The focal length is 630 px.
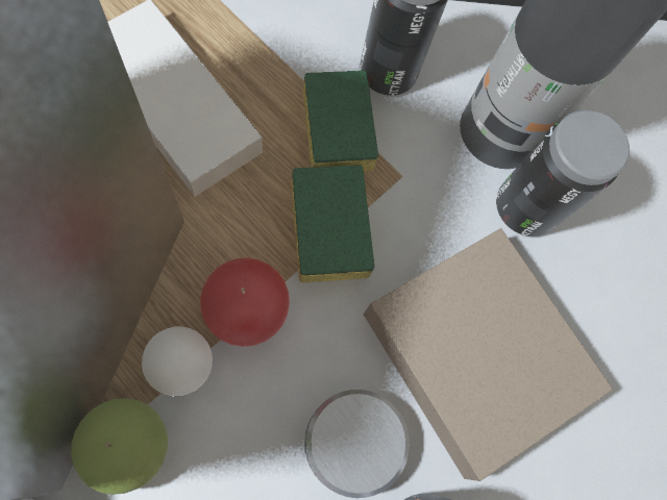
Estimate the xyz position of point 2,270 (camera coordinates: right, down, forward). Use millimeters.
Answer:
(-157, 10, 301)

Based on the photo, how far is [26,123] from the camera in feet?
0.909

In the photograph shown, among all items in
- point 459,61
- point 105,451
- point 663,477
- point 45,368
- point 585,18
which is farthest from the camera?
point 459,61

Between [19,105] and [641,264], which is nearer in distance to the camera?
[19,105]

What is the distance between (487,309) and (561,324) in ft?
0.216

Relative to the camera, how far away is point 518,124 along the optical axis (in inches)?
22.00

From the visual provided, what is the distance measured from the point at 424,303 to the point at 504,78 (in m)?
0.201

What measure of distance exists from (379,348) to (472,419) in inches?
4.08

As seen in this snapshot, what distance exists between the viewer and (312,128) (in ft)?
1.953

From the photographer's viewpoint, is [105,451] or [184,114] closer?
[105,451]

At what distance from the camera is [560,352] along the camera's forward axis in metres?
0.539

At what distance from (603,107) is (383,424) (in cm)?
41.3

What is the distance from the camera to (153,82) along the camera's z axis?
0.593 m

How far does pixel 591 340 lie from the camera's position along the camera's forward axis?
0.593 meters

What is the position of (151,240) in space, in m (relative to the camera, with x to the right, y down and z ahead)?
(-0.147, -0.008, 0.513)

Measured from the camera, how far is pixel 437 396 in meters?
0.518

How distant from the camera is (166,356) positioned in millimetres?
498
